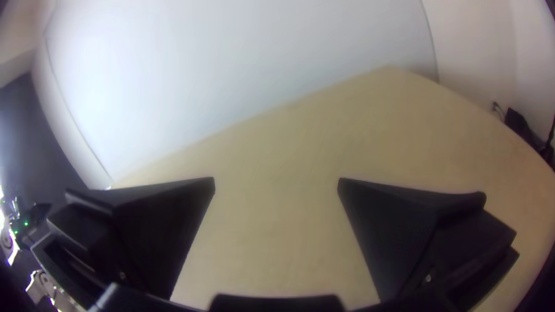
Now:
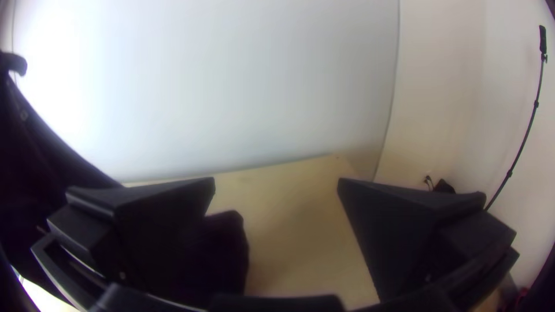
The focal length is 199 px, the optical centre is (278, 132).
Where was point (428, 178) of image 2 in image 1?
[495, 105]
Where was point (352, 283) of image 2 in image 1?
[437, 163]
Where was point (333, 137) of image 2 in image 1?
[382, 59]
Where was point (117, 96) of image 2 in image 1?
[165, 71]
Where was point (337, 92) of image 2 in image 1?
[367, 12]
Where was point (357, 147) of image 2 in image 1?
[411, 68]
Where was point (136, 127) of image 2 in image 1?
[187, 94]
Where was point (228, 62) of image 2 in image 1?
[255, 9]
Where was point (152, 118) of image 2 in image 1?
[200, 80]
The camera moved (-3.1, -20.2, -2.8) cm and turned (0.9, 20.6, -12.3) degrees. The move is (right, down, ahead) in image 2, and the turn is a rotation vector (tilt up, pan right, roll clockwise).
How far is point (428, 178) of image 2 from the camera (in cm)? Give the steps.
In image 1: (495, 105)
Lens distortion: too large to triangulate
Estimated depth: about 101.5 cm
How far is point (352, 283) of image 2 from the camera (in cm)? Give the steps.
In image 1: (437, 163)
Lens distortion: too large to triangulate
Estimated depth: about 26.3 cm
